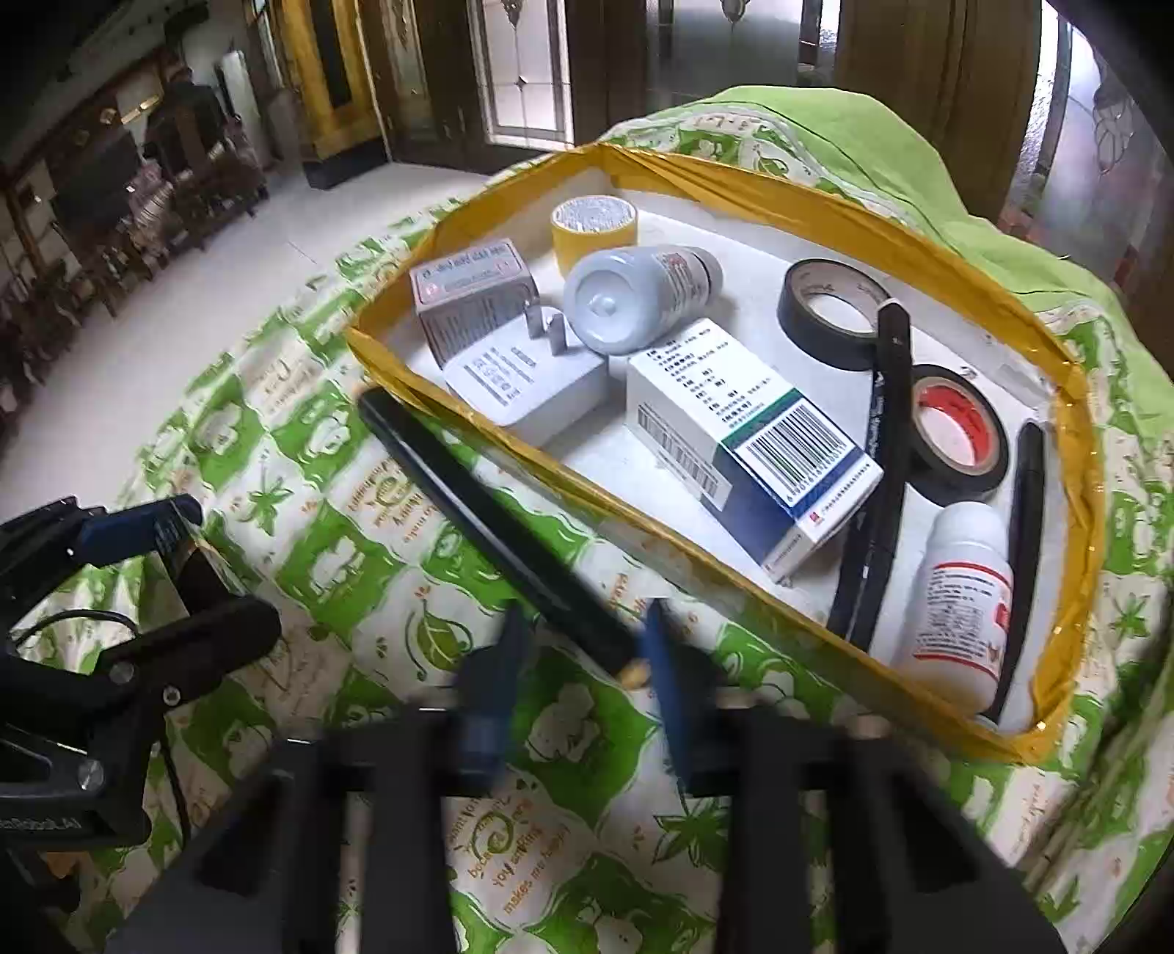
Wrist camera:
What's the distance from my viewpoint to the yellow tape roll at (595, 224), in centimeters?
17.3 cm
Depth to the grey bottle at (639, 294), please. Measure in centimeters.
12.1 cm
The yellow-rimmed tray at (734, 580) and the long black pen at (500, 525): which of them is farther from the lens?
the long black pen
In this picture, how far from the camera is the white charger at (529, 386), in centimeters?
13.9 cm
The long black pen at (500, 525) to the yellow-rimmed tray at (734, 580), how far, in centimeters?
7.2 cm
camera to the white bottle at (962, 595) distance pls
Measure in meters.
0.089 m
